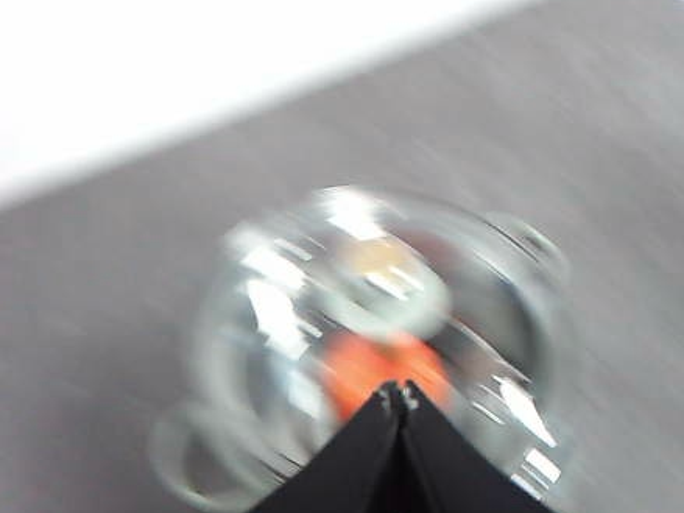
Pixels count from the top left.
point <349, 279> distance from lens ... 16.2 in
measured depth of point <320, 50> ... 36.8 in
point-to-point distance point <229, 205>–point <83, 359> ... 8.6 in
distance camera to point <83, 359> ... 24.9 in
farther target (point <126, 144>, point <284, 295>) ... Point <126, 144>
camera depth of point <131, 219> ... 29.9 in
